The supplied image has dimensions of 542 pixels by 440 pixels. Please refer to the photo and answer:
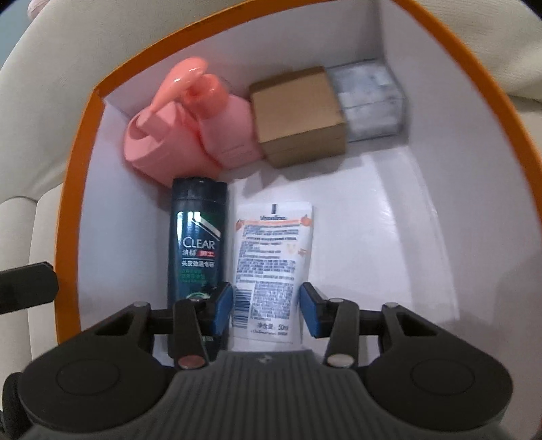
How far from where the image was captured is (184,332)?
0.229ft

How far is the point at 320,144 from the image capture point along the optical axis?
162 millimetres

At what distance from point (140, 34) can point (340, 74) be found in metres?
0.238

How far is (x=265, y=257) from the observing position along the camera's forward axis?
0.171 m

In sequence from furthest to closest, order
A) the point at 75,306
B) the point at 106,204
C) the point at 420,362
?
the point at 106,204 → the point at 75,306 → the point at 420,362

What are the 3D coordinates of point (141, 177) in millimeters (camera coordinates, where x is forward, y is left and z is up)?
(180, 107, 42)

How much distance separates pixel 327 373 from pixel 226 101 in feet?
0.529

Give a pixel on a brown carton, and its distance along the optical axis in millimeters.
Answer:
(298, 115), 149 millimeters

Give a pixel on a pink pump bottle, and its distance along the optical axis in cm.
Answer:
[190,129], 16.0 cm

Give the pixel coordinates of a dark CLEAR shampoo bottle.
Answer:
[196, 244]

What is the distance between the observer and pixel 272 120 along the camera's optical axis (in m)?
0.152

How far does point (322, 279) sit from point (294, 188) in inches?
2.74

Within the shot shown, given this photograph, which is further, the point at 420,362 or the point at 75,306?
the point at 75,306

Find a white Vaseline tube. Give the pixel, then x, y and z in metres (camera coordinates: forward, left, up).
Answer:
(271,244), at (0.173, 0.002, -0.010)

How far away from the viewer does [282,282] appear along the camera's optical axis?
16.4 centimetres

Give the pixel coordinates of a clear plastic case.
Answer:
(369,102)

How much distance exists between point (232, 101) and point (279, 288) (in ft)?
0.431

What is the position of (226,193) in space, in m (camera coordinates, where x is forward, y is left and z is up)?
(0.186, 0.036, 0.027)

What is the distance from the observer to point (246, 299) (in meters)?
0.168

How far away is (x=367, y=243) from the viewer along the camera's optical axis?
0.164 meters

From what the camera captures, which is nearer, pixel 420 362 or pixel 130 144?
pixel 420 362

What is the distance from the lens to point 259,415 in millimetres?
40
